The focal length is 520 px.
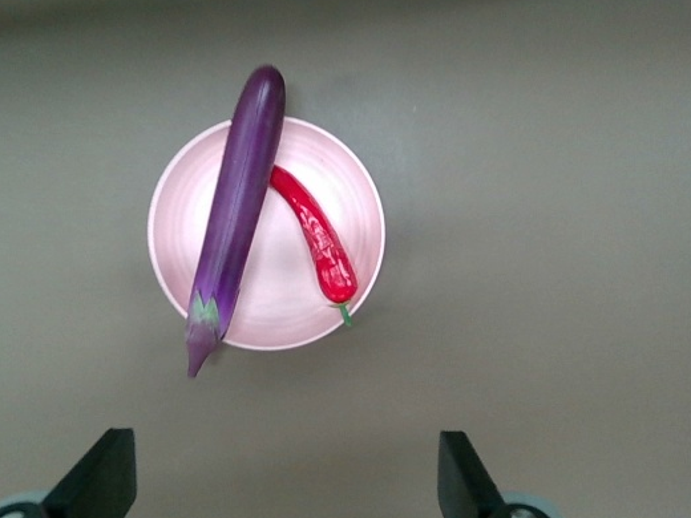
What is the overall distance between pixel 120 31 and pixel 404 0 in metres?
0.247

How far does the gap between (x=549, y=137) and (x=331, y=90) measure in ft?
0.653

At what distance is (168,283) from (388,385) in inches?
8.53

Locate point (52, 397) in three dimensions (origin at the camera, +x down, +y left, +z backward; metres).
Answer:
(0.125, 0.264, -0.452)

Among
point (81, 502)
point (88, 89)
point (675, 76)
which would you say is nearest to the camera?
point (81, 502)

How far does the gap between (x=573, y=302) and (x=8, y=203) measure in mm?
512

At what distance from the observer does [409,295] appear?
18.49 inches

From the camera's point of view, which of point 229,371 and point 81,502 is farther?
point 229,371

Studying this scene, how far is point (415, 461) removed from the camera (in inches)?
19.02

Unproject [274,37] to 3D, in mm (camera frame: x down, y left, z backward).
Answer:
(-192, 62, -438)

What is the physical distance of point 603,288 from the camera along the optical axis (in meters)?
0.483

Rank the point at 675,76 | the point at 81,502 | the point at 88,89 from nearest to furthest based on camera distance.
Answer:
the point at 81,502
the point at 88,89
the point at 675,76

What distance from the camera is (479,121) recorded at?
18.05 inches

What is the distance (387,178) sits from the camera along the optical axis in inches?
18.03

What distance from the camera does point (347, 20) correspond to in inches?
17.37

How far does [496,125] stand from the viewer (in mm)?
460

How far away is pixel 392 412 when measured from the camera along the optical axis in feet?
1.568

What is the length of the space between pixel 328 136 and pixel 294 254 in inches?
4.20

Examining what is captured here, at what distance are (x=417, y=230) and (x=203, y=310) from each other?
19.8 cm

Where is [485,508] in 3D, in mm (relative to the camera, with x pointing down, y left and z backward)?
(55, -31, -116)

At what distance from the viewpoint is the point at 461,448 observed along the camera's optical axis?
0.138 meters
